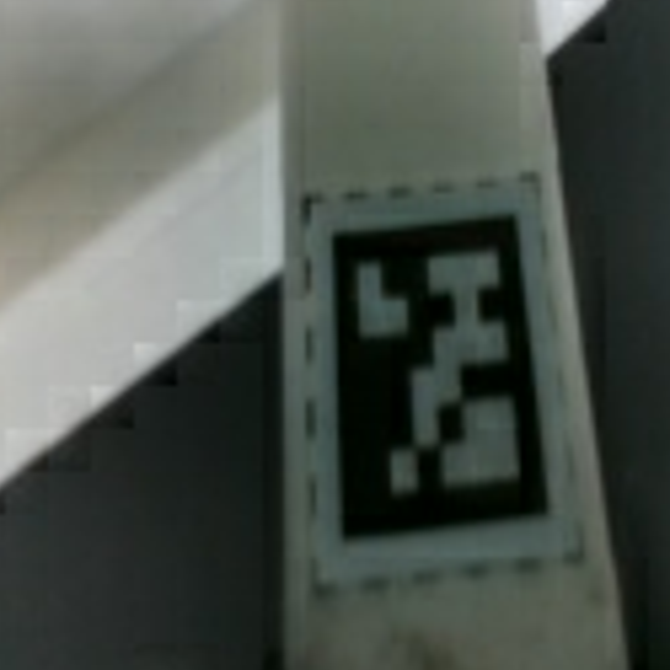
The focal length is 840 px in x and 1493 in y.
[INFO] d(point (77, 549), the panel seen at (34, 372)) (cm): 7.6
[INFO] point (109, 356) depth (cm): 20.7
[INFO] depth to point (115, 495) (cm): 26.7
